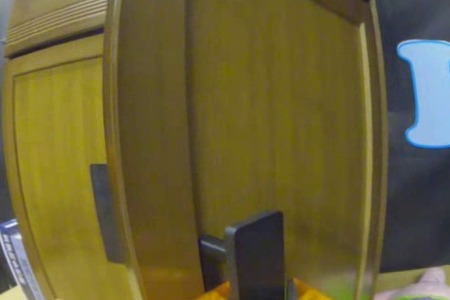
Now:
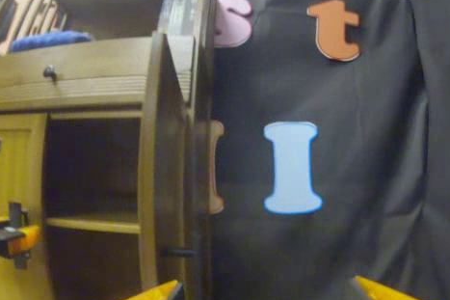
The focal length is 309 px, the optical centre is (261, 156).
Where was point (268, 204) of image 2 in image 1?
[410, 135]
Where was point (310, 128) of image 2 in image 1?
[449, 48]
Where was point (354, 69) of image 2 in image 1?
out of view
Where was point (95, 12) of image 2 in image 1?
out of view
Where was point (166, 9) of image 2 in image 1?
out of view
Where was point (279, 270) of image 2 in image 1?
[419, 217]
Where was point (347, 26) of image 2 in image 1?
out of view
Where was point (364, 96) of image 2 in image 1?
out of view
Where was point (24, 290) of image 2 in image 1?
[126, 281]
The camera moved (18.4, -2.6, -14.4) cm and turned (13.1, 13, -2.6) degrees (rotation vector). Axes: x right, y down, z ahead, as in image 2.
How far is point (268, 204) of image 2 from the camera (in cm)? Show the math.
In image 1: (410, 135)
Lens distortion: too large to triangulate
Depth ≈ 90.7 cm
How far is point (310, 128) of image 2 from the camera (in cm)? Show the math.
In image 1: (449, 48)
Lens distortion: too large to triangulate
Depth ≈ 95.4 cm
